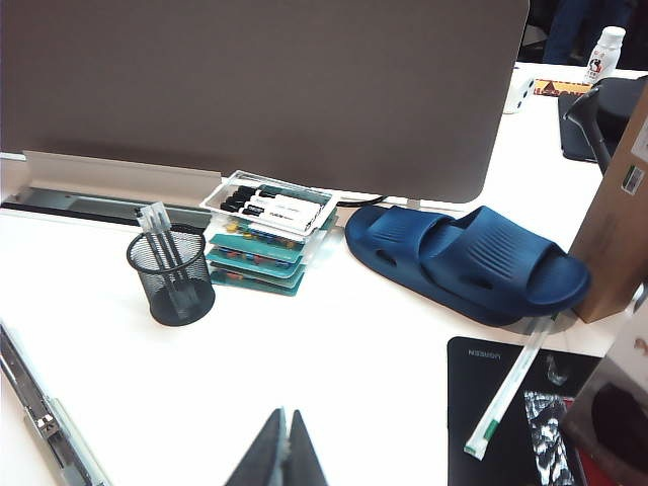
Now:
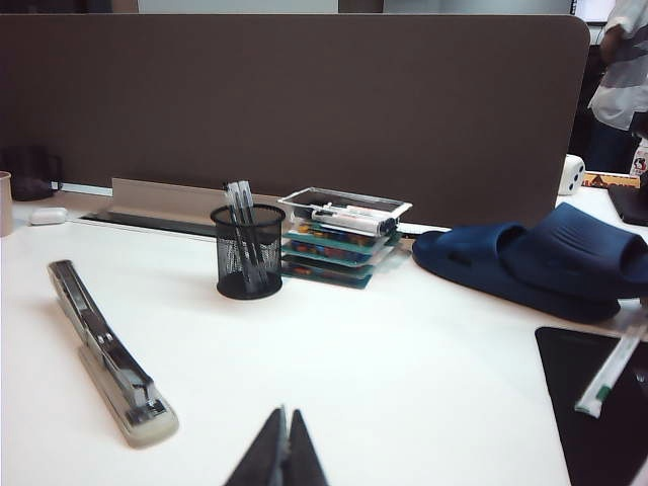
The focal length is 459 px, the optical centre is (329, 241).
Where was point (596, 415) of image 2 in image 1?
[480, 457]
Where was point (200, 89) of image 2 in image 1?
[97, 50]
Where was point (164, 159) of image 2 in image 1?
[75, 124]
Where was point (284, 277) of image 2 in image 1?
[216, 286]
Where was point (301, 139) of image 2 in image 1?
[222, 106]
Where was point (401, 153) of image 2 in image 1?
[331, 123]
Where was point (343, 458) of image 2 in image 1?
out of view
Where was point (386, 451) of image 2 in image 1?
out of view
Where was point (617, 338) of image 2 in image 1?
[519, 347]
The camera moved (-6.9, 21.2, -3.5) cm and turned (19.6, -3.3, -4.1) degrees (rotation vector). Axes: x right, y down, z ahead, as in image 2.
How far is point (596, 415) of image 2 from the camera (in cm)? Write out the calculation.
Same point in image 1: (480, 457)
Lens distortion: small
Corrected for the turn = (480, 457) rotated by (-19.6, 3.3, 4.1) degrees = (531, 723)
Parallax in y = 723 − 415 = 308 px
Pixels from centre = 723 − 241 = 482 px
Depth = (focal length × move down − pixels from centre × move ahead) / parallax = (459 × 21.2 − 482 × (-3.5)) / 308 = (9730.8 − (-1687)) / 308 = 11417.8 / 308 = 37.1 cm
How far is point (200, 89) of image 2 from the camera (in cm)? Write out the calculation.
Same point in image 1: (97, 50)
Lens distortion: small
Corrected for the turn = (97, 50) rotated by (-19.6, 3.3, 4.1) degrees = (153, 206)
Parallax in y = 206 − 89 = 117 px
Pixels from centre = 206 − 241 = -35 px
Depth = (focal length × move down − pixels from centre × move ahead) / parallax = (459 × 21.2 − (-35) × (-3.5)) / 117 = (9730.8 − 122.5) / 117 = 9608.3 / 117 = 82.1 cm
